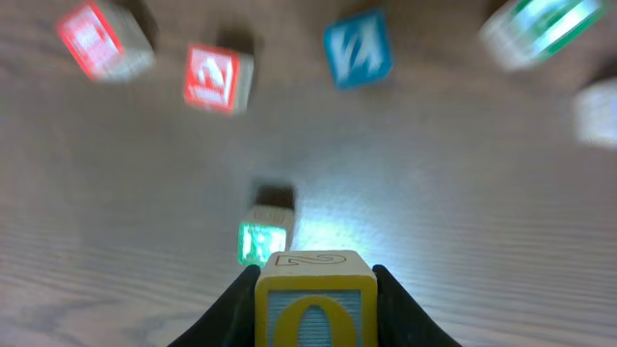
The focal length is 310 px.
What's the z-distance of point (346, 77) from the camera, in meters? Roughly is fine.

0.16 m

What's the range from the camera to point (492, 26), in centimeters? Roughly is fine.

17 cm

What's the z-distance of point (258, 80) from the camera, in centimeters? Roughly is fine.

20 cm

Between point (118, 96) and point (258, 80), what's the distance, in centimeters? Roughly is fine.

10 cm

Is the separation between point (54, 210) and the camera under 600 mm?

yes

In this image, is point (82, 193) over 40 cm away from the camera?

no

